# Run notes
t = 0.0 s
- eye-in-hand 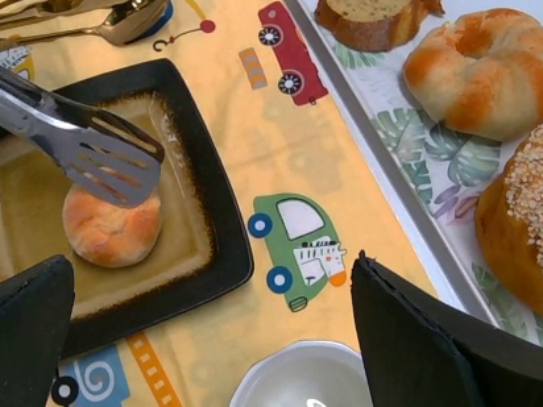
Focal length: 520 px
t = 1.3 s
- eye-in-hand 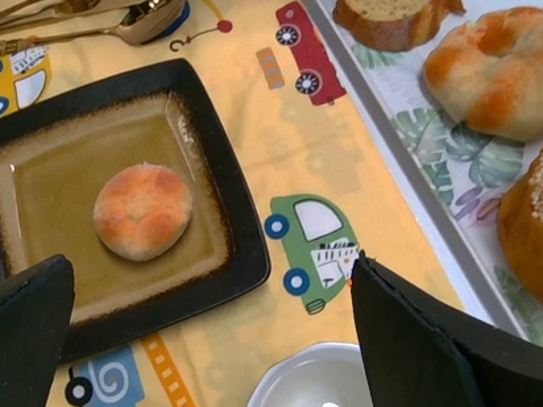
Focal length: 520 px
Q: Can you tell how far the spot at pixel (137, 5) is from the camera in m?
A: roughly 0.436 m
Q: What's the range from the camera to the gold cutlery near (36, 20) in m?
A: roughly 0.448 m
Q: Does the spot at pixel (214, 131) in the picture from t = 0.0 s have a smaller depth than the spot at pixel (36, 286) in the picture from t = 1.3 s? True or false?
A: false
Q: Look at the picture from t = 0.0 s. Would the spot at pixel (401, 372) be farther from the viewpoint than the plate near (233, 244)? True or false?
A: false
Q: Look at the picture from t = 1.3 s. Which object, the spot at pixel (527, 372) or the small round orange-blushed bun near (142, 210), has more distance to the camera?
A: the small round orange-blushed bun near (142, 210)
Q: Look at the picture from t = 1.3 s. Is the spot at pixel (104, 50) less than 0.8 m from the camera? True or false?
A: true
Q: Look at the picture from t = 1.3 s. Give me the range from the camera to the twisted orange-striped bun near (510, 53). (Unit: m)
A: roughly 0.381 m
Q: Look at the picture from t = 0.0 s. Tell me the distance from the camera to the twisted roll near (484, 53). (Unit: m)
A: roughly 0.402 m
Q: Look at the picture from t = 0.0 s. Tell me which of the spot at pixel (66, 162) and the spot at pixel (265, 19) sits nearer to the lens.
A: the spot at pixel (66, 162)
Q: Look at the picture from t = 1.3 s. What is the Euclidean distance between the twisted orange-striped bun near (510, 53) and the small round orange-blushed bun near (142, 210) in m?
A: roughly 0.282 m
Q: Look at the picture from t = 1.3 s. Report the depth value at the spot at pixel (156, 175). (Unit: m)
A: roughly 0.346 m
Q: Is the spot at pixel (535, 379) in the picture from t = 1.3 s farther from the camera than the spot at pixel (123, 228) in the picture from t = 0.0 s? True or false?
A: false
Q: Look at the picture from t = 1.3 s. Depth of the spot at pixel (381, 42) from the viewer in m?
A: roughly 0.416 m
